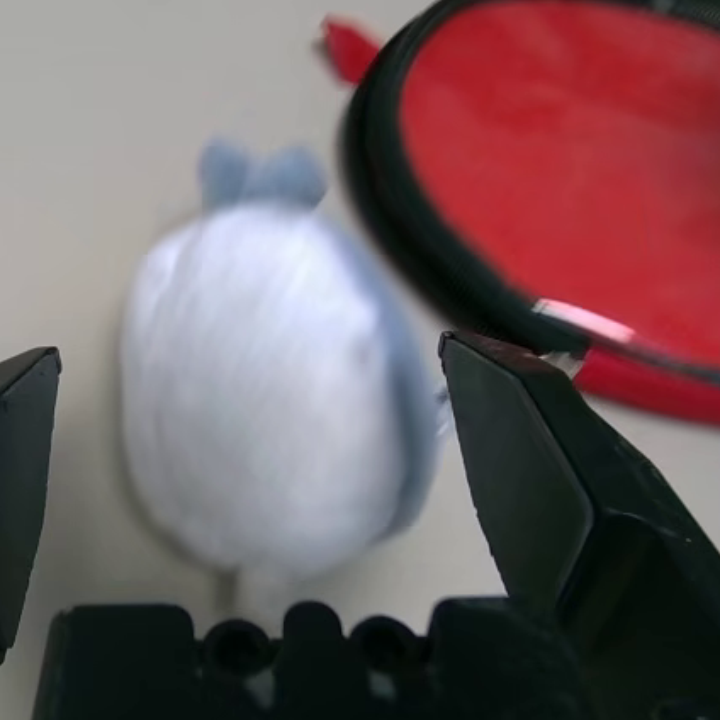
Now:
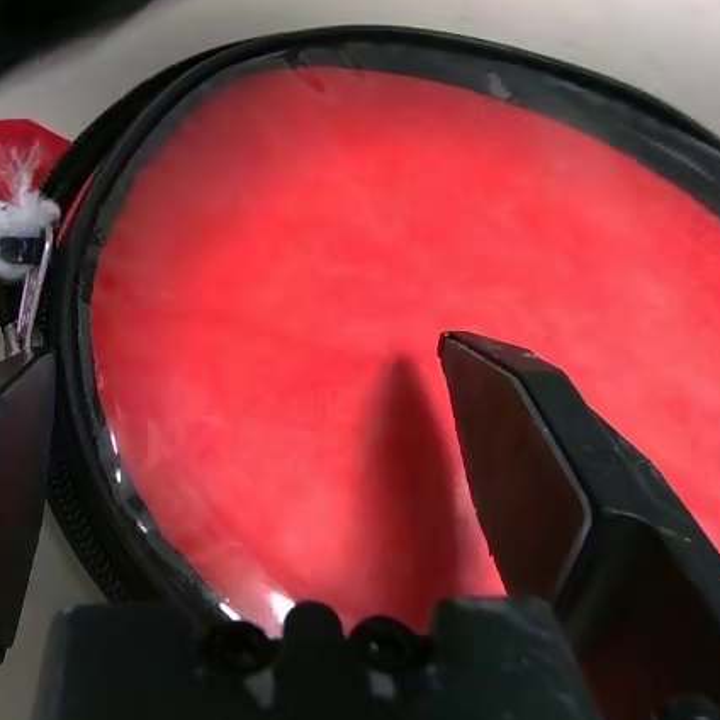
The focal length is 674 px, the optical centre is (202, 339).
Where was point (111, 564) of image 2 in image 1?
[437, 239]
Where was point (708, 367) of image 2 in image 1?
out of view
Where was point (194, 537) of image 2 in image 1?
[485, 230]
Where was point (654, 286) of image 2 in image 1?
out of view
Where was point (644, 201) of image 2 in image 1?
out of view
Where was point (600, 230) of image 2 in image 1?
out of view
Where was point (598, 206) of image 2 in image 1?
out of view
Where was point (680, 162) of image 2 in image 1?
out of view
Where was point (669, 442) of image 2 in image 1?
out of view
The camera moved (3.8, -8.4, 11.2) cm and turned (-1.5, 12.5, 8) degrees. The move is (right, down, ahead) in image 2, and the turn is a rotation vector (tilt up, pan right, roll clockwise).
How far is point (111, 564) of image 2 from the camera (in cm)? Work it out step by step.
In image 1: (437, 239)
Lens distortion: small
Corrected for the turn = (437, 239) rotated by (1.5, -12.5, -8) degrees = (266, 206)
Disparity in y = 206 - 564 = -358 px
Pixels from centre = 206 - 339 = -133 px
Depth = (focal length · move down - pixels from centre · move ahead) / disparity = (674 · (-8.4) - (-133) · 11.2) / (-358) = (-5661.6 - (-1489.6)) / (-358) = -4172 / (-358) = 11.7 cm
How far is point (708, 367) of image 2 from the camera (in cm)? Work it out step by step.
In image 1: out of view, so can't triangulate
Estimated depth ≈ 14.8 cm
